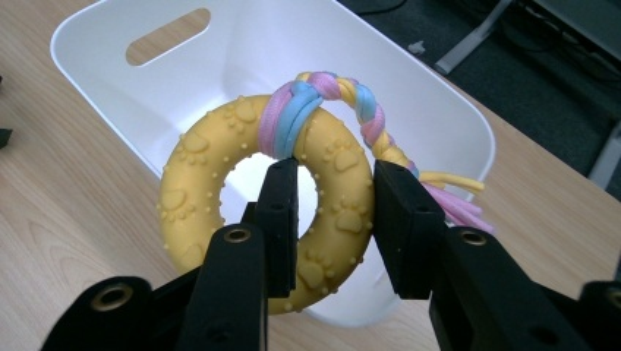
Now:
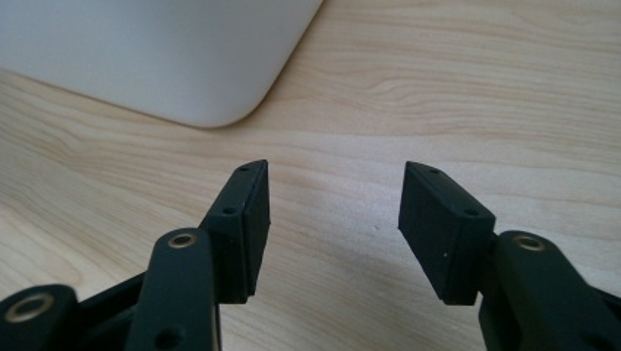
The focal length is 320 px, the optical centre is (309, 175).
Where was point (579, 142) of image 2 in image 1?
out of view
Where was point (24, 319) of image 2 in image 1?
on the gripper
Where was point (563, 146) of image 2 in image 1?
out of view
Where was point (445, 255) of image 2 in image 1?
on the gripper
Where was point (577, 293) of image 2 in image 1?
on the gripper
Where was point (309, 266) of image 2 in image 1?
out of view
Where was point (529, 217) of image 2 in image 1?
out of view
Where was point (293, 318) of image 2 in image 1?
out of view
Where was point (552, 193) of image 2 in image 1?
out of view
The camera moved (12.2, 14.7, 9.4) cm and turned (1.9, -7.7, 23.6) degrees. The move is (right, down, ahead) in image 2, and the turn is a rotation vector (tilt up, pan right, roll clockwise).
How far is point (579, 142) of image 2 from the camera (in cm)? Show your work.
Match in image 1: out of view, so can't triangulate
Depth ≈ 14.9 cm
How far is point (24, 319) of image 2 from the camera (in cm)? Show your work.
Match in image 1: it moves with the camera, so can't triangulate
Depth ≈ 5.1 cm
